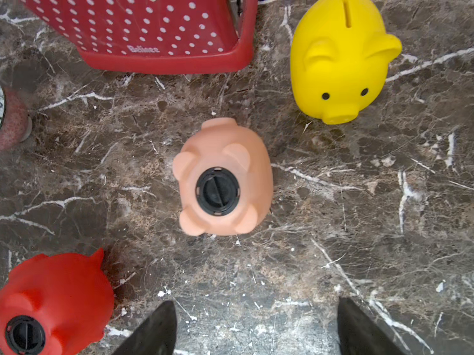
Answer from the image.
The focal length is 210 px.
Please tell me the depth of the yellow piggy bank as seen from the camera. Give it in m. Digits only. 0.189
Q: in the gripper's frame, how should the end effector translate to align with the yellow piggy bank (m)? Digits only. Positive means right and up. (0.077, 0.107)
